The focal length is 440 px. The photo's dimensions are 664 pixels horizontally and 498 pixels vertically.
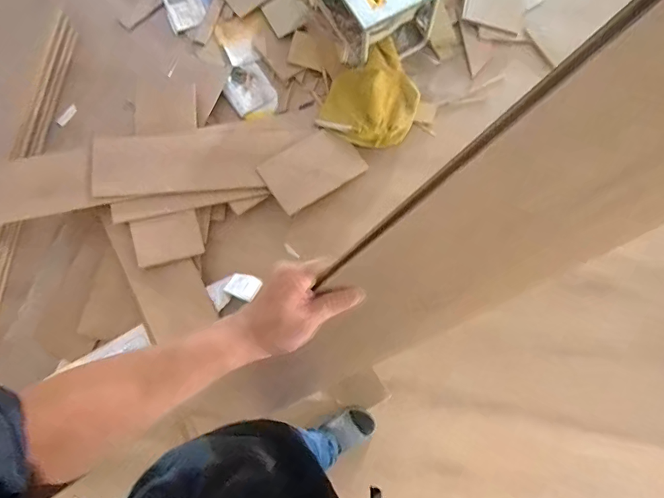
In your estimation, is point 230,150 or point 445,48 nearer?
point 230,150

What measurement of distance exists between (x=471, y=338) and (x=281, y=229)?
723mm

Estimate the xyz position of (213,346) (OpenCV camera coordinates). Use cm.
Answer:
(-11.2, 9.2, 41.8)

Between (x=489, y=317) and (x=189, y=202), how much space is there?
41.86 inches

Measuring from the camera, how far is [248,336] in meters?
0.426

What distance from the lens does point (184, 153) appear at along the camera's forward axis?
1501 mm

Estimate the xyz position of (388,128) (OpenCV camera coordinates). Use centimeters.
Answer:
(20.1, -42.8, 157.7)

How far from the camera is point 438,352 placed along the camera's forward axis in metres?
1.427

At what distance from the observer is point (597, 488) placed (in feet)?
4.341

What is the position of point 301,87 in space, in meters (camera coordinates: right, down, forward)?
(-0.119, -0.620, 1.695)

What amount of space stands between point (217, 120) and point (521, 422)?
1.441 meters

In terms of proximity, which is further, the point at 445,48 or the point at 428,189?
the point at 445,48

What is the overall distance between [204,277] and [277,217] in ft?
1.047

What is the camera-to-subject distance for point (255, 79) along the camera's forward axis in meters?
1.712

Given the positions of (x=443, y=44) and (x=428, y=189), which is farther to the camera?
(x=443, y=44)

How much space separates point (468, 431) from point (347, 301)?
1171 mm

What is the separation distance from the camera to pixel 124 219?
1.443m

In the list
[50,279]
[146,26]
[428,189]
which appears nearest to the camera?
[428,189]

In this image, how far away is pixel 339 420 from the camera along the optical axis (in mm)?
1370

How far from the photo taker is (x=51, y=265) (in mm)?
1600

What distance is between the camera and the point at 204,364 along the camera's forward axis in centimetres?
41.4

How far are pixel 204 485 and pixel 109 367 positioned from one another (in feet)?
0.541

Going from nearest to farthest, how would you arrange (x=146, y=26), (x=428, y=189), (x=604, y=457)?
(x=428, y=189), (x=604, y=457), (x=146, y=26)
